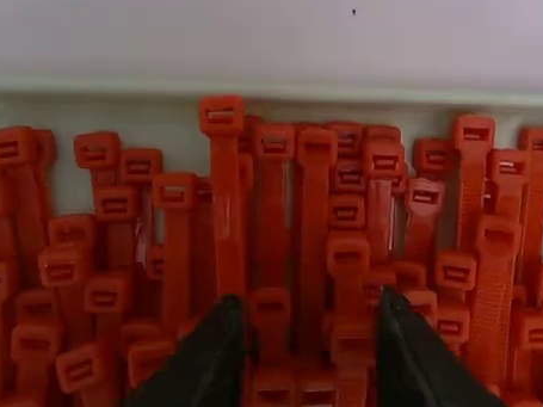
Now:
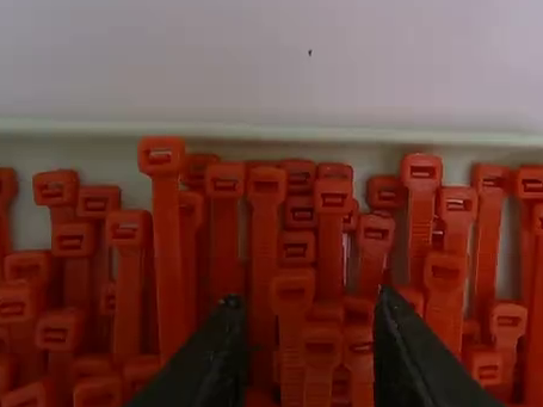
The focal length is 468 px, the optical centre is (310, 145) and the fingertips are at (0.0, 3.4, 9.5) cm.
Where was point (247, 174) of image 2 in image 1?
[297, 136]
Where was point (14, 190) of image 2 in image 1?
[54, 152]
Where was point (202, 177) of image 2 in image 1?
[249, 138]
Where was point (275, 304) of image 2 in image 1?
[331, 267]
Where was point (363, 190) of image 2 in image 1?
[410, 153]
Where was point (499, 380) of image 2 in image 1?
out of view
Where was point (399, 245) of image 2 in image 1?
[448, 209]
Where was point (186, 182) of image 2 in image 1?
[236, 143]
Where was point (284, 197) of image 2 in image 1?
[335, 159]
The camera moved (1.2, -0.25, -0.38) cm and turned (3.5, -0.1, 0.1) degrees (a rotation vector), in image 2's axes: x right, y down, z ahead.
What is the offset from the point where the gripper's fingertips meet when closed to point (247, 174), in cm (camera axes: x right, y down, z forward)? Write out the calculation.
Match in image 1: (297, 136)
Lens distortion: small
With the camera's turn undone = (297, 136) rotated by (-3.5, 0.1, -0.1) degrees = (298, 165)
Parallax in x = 298 - 247 = 51 px
Pixels from centre = 298 - 310 = -12 px
Depth = (focal length * move right - pixels from centre * move ahead) / parallax = (468 * 1.2 - (-12) * (-0.38)) / 51 = (561.6 - 4.56) / 51 = 557.04 / 51 = 10.9 cm
Right of the camera = (x - centre x) * depth / focal length = (247 - 310) * 10.9 / 468 = -1.5 cm
Down from the camera = (y - centre y) * depth / focal length = (174 - 145) * 10.9 / 468 = 0.7 cm
Offset = (right, down, depth) - fingertips = (-1.5, 0.7, 10.9) - (0.0, 3.4, 9.5) = (-1.5, -2.7, 1.4) cm
Is that point where the fingertips would close? no
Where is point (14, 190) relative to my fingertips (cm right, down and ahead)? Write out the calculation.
Match in image 1: (54, 152)
Lens distortion: small
With the camera's turn undone = (54, 152) rotated by (-3.5, 0.1, -0.1) degrees = (54, 181)
Parallax in x = 54 - 14 = 40 px
Pixels from centre = 54 - 310 = -256 px
Depth = (focal length * move right - pixels from centre * move ahead) / parallax = (468 * 1.2 - (-256) * (-0.38)) / 40 = (561.6 - 97.28) / 40 = 464.32 / 40 = 11.6 cm
Right of the camera = (x - centre x) * depth / focal length = (14 - 310) * 11.6 / 468 = -7.3 cm
Down from the camera = (y - centre y) * depth / focal length = (190 - 145) * 11.6 / 468 = 1.1 cm
Offset = (right, down, depth) - fingertips = (-7.3, 1.1, 11.6) - (0.0, 3.4, 9.5) = (-7.3, -2.3, 2.1) cm
Is that point where the fingertips would close? no
